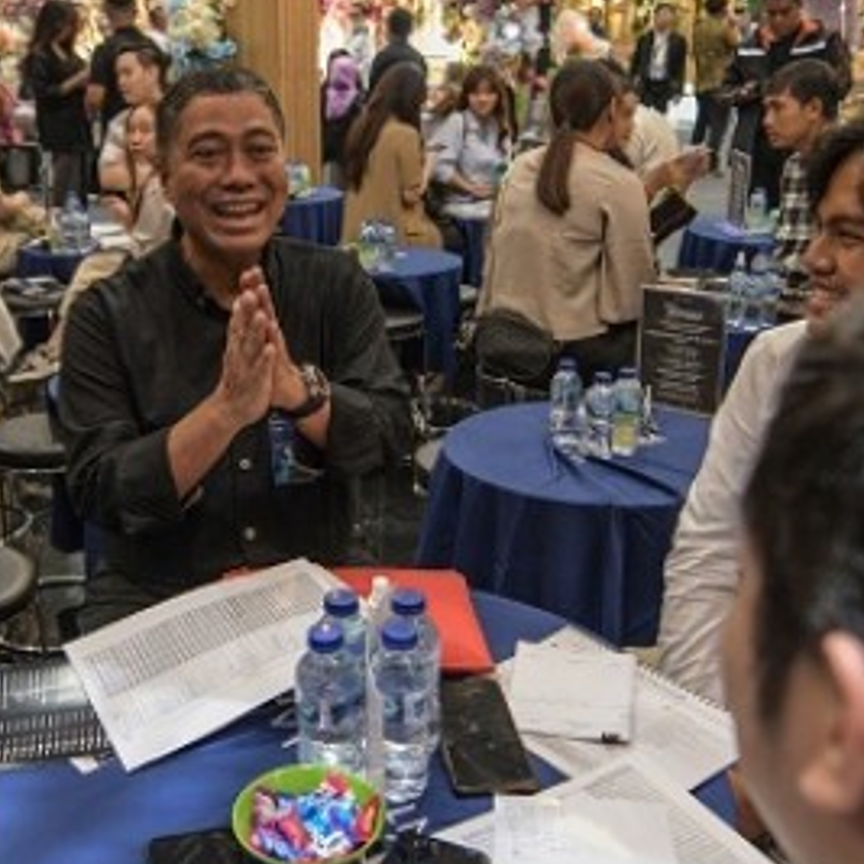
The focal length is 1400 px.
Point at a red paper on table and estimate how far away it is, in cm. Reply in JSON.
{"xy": [441, 613], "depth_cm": 142.8}
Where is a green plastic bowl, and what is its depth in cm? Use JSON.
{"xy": [302, 787], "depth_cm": 114.3}
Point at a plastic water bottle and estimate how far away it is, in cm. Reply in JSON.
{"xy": [406, 710], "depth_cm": 122.3}
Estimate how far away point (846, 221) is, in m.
1.48
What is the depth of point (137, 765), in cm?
121.3
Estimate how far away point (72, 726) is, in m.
1.27
